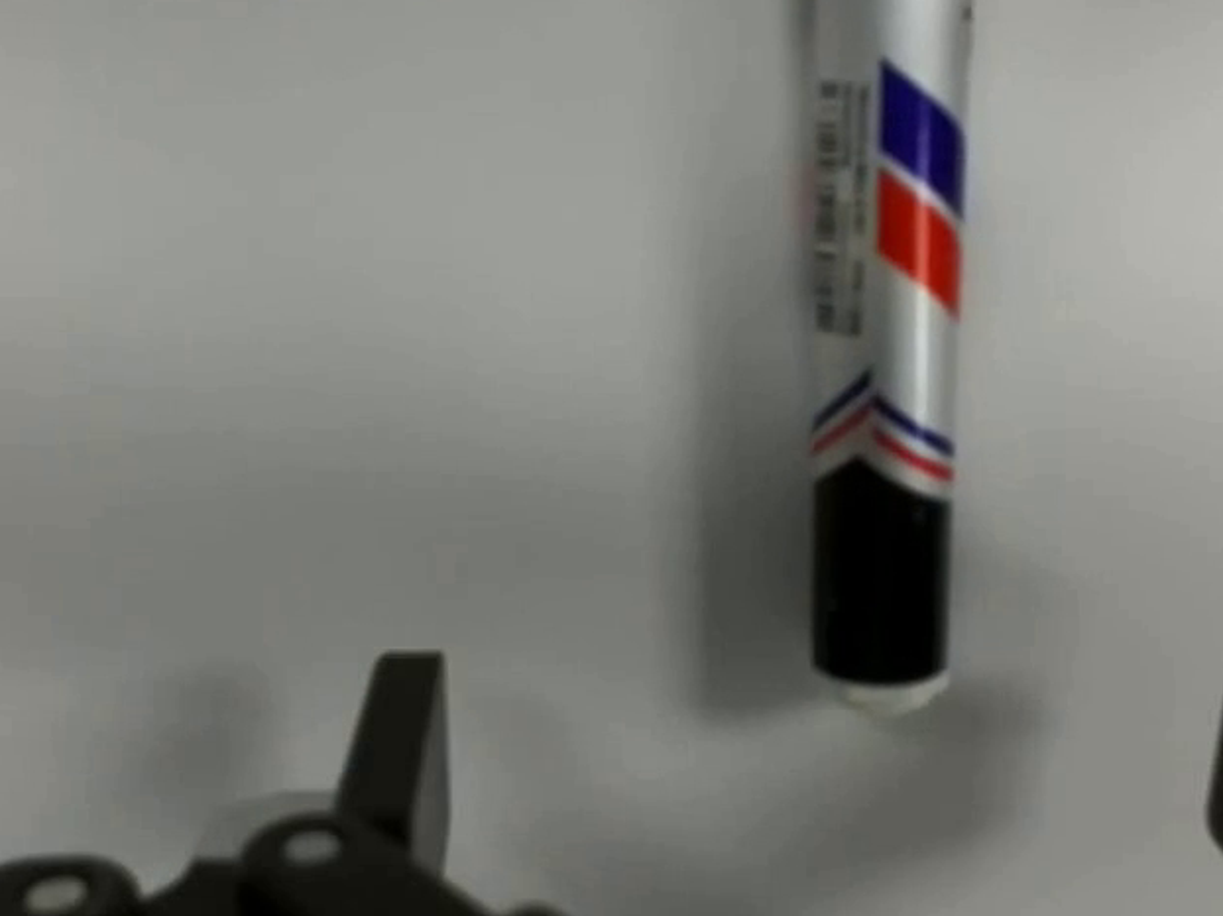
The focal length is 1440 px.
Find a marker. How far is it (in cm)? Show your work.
Pixel: (881, 352)
Opposite edges: (811, 270), (961, 271)
Size in the image = sqrt((961 - 811)^2 + (271 - 270)^2) = 150 px
Physical size: about 1.5 cm
Depth = focal length * physical size / size in the image = 1440 * 1.5 / 150 = 14.4 cm
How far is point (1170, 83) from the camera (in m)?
0.15
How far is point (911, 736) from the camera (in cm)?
18.1
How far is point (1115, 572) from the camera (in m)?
0.17
